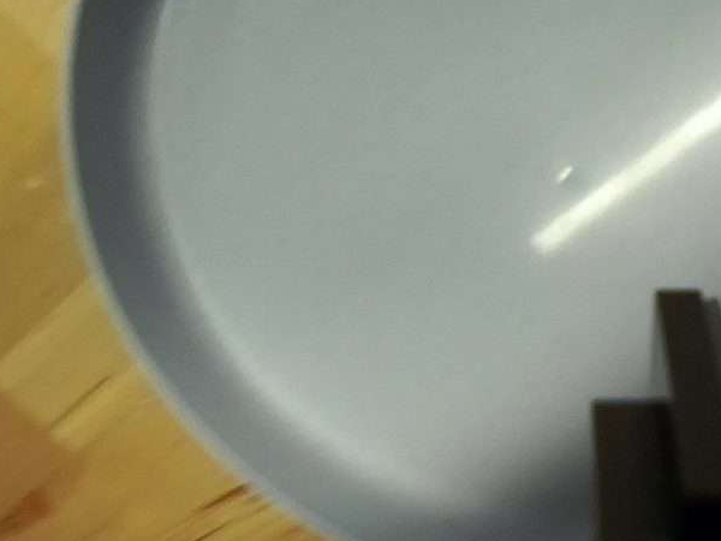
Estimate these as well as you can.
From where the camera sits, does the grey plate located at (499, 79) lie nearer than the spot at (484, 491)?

Yes.

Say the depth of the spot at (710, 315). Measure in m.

0.130 meters.

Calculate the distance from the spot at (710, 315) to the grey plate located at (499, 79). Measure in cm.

20.3 centimeters.

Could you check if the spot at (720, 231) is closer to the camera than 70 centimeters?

Yes.

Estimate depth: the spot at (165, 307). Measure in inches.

14.3 inches.

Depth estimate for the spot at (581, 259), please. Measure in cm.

34.0 centimeters.

